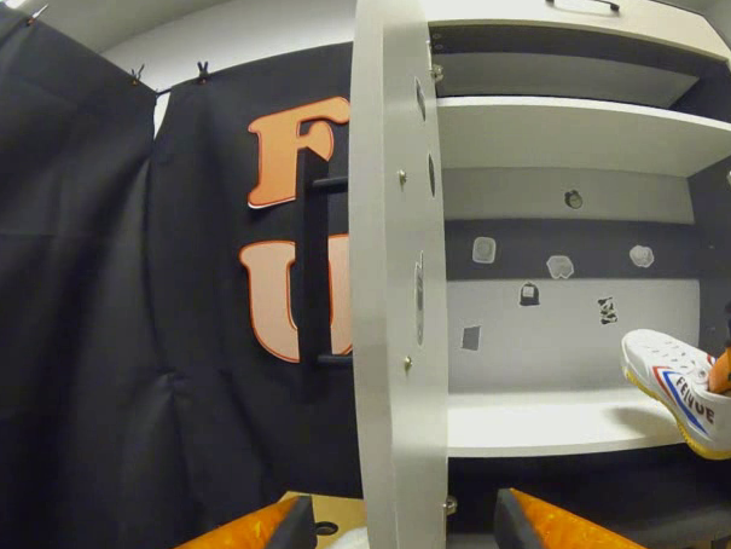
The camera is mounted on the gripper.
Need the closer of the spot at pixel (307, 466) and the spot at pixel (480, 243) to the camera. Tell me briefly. The spot at pixel (480, 243).
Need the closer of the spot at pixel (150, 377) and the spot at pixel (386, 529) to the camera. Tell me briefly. The spot at pixel (386, 529).
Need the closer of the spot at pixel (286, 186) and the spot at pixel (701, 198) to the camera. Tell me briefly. The spot at pixel (701, 198).
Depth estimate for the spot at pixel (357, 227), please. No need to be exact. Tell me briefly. Maybe 15 cm.
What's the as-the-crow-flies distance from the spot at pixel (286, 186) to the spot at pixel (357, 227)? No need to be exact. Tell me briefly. Approximately 82 cm.
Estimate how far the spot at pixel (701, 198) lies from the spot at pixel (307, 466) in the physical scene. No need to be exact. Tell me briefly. Close to 111 cm.
